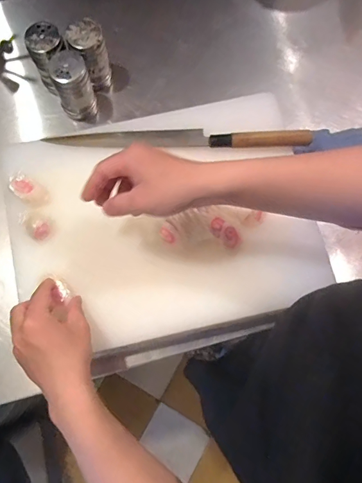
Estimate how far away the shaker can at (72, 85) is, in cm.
53.3
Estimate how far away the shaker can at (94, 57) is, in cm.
55.0
